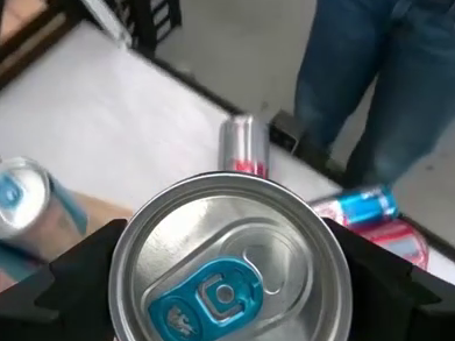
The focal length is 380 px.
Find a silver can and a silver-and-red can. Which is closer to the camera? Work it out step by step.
Silver can: at (230, 285), depth ≈ 8.1 cm
Silver-and-red can: at (243, 134), depth ≈ 47.6 cm
Comparison: 8.1 < 47.6
Answer: silver can
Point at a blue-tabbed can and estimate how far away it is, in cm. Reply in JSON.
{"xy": [362, 207], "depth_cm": 43.1}
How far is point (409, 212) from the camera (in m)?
1.26
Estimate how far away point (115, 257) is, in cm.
8.4
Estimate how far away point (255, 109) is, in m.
1.50
